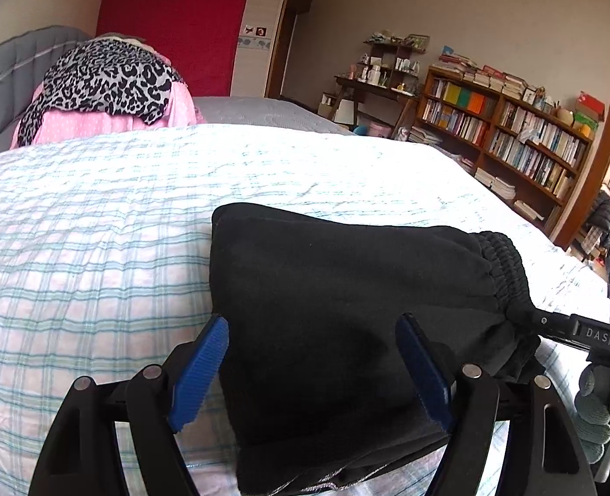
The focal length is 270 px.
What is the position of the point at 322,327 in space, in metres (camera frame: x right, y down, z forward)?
(0.009, 0.043, 0.142)

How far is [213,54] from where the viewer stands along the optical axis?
253.5 cm

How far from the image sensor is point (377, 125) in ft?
9.210

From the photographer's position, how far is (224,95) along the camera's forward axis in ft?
9.660

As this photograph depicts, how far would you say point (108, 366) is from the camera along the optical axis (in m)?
0.141

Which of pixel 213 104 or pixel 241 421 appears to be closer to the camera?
pixel 241 421

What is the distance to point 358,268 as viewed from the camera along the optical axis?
7.11 inches

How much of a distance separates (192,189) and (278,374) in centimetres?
32.9

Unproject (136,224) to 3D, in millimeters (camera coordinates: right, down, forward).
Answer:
(-205, -28, 279)

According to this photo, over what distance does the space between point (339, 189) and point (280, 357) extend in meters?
0.367

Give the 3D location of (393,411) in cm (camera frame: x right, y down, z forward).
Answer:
(4.1, 7.7, 10.5)

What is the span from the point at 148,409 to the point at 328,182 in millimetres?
448

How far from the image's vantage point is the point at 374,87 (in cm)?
257.0

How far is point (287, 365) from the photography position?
0.125 m

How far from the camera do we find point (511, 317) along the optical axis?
0.166 metres

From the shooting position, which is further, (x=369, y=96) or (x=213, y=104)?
(x=369, y=96)

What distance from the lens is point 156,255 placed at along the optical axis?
0.802 feet

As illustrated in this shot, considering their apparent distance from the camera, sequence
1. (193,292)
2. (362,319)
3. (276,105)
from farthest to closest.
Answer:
(276,105), (193,292), (362,319)

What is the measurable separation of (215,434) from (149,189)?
1.133 ft

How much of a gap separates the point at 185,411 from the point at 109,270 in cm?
21.5

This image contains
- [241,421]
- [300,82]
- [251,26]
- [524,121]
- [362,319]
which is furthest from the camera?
[300,82]

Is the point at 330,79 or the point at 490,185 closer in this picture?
the point at 490,185

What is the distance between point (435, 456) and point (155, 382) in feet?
0.576
